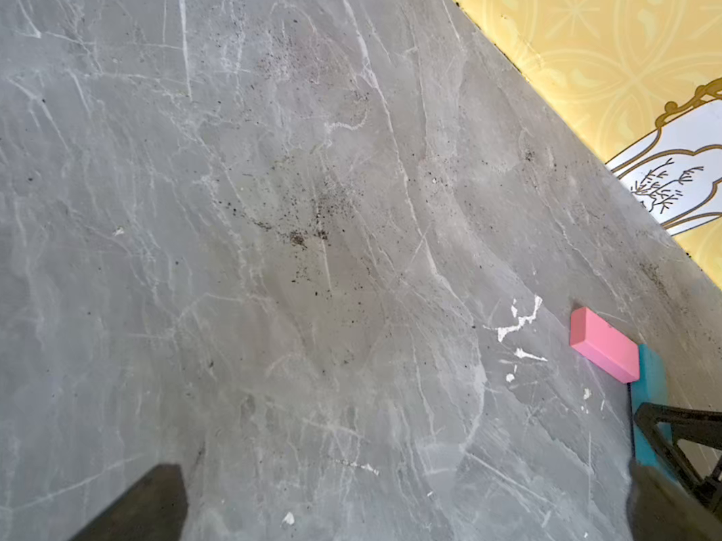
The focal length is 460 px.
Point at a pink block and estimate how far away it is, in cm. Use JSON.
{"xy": [594, 338], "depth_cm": 33.4}
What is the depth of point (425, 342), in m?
0.269
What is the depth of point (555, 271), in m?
0.366
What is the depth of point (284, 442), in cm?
20.5
